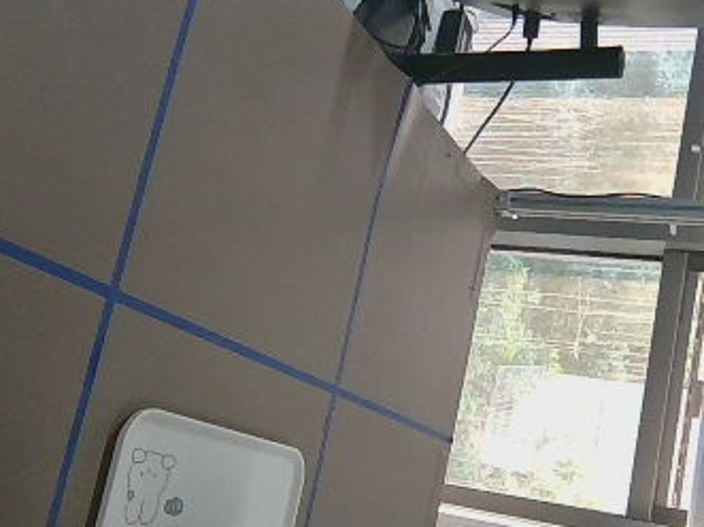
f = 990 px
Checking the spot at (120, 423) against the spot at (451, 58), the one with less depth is the spot at (120, 423).
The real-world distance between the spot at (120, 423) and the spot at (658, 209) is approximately 931 millimetres.
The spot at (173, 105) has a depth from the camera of 862 millimetres.
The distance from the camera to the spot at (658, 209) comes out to 1459 millimetres.
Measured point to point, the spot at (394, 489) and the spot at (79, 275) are 667 millimetres apart.
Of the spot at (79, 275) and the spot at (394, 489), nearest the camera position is the spot at (79, 275).
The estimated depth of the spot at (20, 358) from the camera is 730 millimetres.
